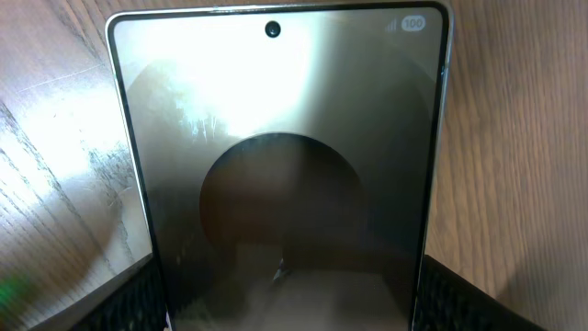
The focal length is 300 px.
What distance separates the spot at (314, 235) from the spot at (164, 226)?
(A) 4.0 centimetres
(B) 2.2 centimetres
(A)

For this image, determine the depth of the spot at (164, 226).
(A) 7.9 centimetres
(B) 15.8 centimetres
(A)

I want to know how far the spot at (129, 280) is from the camera.
(A) 3.4 centimetres
(B) 7.1 centimetres
(C) 1.6 centimetres
(D) 15.0 centimetres
(B)

How far does the spot at (28, 187) lie from the point of view of this shot?
(A) 20.6 centimetres
(B) 32.7 centimetres
(A)

What distance is the spot at (425, 230) from the camera at?
(A) 11.6 centimetres
(B) 3.5 centimetres
(C) 7.8 centimetres
(D) 5.2 centimetres
(C)

Find the distance between the spot at (410, 210) and the camera.
(A) 1.9 centimetres
(B) 3.7 centimetres
(C) 7.5 centimetres
(C)

Can you tell how far the spot at (254, 164) is from the camera?
(A) 4.5 centimetres
(B) 7.2 centimetres
(C) 2.7 centimetres
(B)

Is the spot at (314, 235) nearer than 15 centimetres to the camera or not?
(A) Yes
(B) No
(A)

